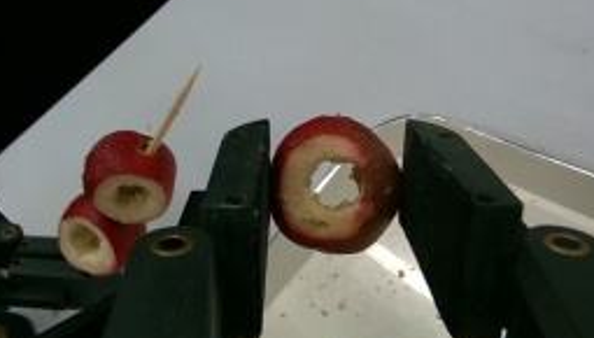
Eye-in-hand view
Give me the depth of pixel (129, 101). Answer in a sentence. I'd estimate 398 mm.
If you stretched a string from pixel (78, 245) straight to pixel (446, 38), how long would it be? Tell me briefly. Straight line: 204 mm.
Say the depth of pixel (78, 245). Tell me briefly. Somewhere near 180 mm.
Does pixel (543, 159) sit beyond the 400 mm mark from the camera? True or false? false
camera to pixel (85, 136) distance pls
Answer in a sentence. The camera is 398 mm from pixel (85, 136).
